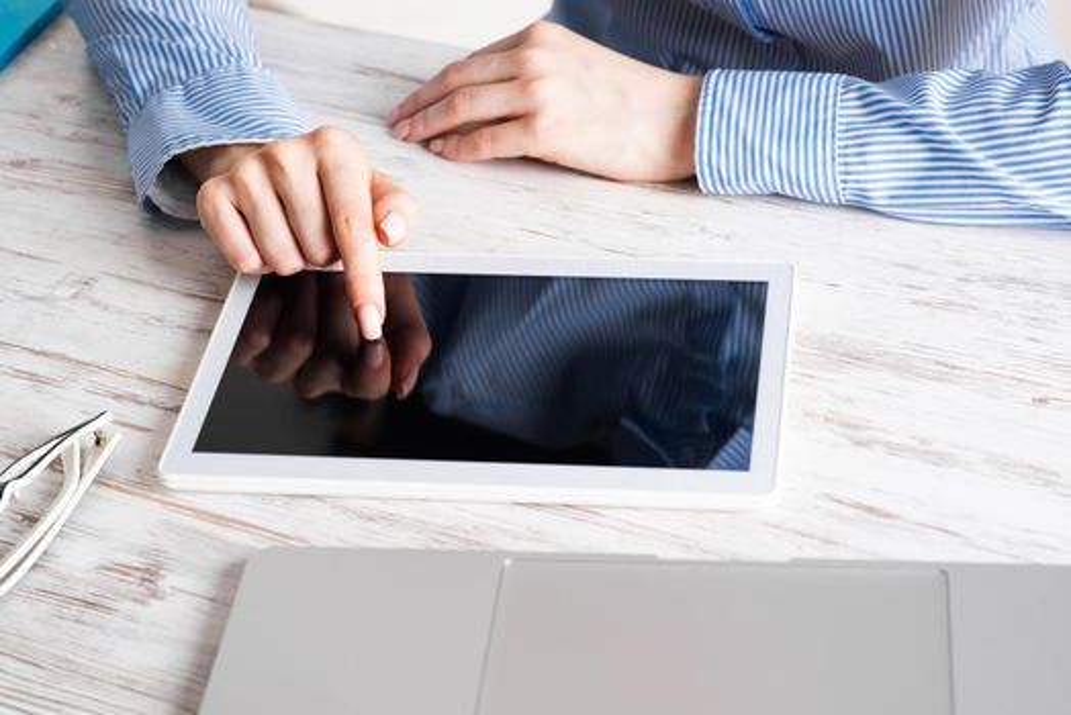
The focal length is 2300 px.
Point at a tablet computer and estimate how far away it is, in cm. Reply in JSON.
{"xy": [497, 383], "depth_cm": 95.3}
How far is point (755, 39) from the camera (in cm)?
124.2
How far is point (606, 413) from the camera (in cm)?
92.6
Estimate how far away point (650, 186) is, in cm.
107.7
